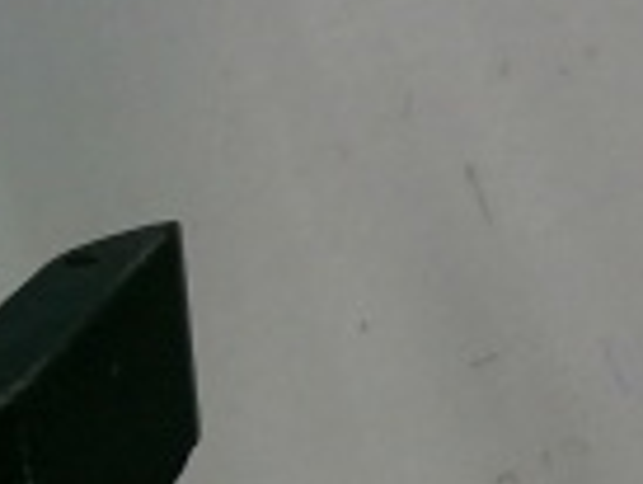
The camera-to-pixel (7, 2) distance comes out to 10.2 inches.
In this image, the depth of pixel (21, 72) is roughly 10.1 inches.
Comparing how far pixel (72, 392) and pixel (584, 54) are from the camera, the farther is pixel (584, 54).
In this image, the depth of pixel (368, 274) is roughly 9.5 inches.
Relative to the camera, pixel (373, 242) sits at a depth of 9.6 inches.
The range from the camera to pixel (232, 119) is 9.9 inches.
